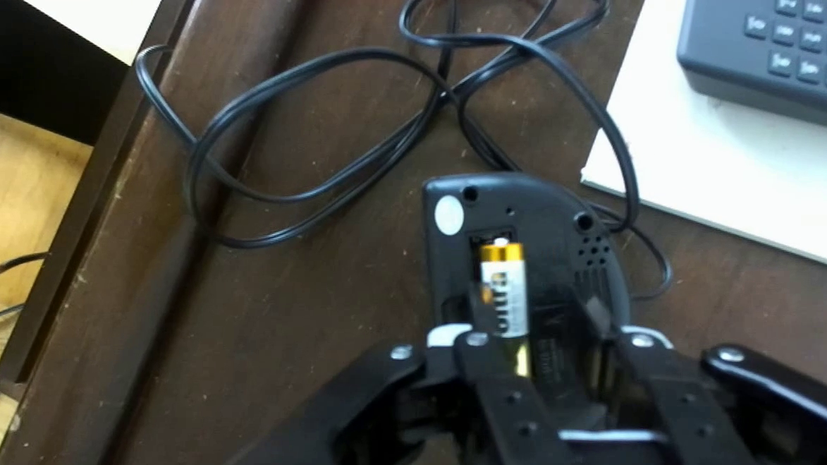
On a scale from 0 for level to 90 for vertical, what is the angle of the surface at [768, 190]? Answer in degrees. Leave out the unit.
2
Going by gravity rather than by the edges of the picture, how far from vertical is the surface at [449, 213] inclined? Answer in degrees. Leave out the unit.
80
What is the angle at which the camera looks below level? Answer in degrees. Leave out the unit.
80
